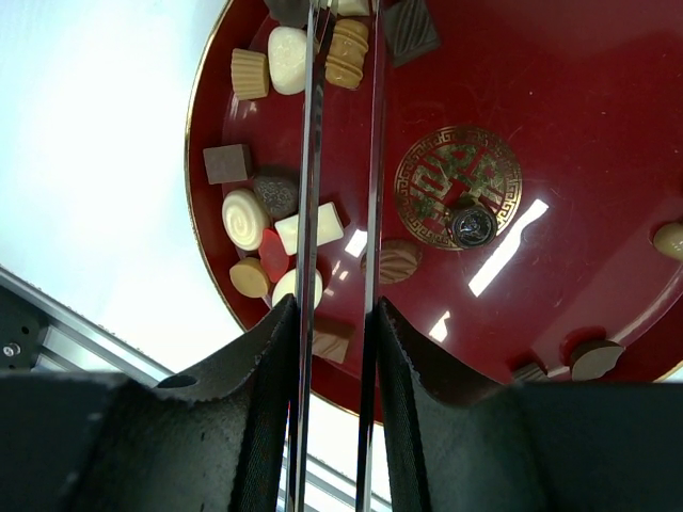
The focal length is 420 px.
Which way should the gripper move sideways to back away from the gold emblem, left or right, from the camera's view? left
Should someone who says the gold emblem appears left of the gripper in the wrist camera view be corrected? yes
